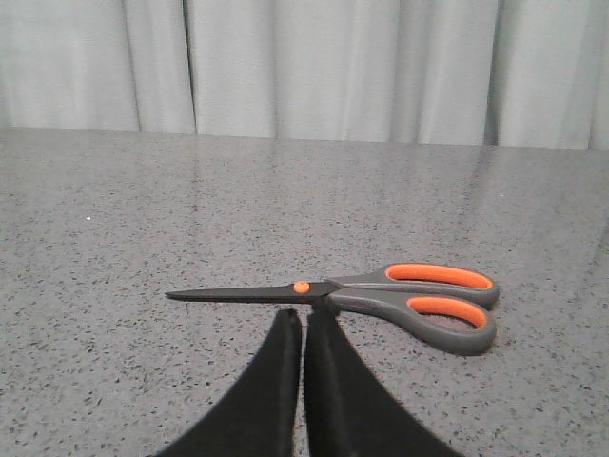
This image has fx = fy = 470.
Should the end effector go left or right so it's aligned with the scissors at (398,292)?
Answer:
Right
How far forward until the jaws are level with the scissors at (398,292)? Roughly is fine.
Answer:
15 centimeters
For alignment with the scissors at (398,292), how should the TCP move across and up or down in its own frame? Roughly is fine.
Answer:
6 centimeters to the right, 8 centimeters down
